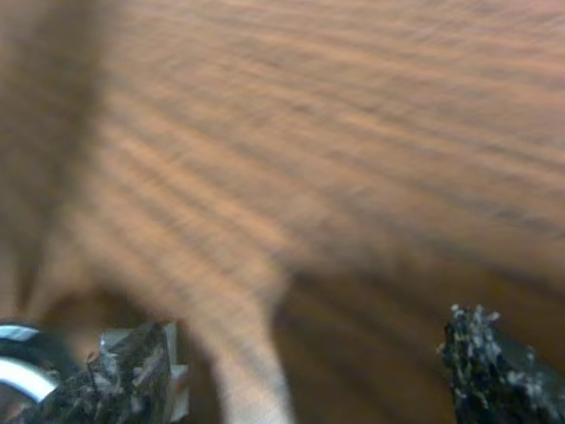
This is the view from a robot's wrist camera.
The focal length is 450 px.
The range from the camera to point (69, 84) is 0.202 m.
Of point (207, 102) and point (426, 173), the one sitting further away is point (207, 102).
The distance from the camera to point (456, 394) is 0.080 m.
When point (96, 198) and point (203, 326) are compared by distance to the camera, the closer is point (203, 326).
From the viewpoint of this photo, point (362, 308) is 0.110 m away.
